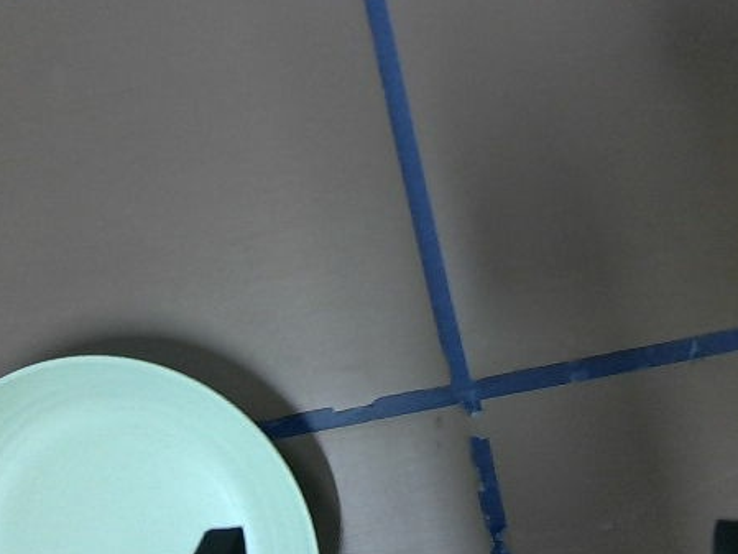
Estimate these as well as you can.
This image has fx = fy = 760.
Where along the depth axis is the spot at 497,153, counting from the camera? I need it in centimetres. 34.9 cm
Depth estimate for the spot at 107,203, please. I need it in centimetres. 37.6 cm
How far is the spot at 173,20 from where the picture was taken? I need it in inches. 14.5 in
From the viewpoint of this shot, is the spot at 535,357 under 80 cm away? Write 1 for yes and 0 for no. 1
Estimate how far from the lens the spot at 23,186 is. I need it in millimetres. 382 mm
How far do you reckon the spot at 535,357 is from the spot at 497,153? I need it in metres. 0.096 m
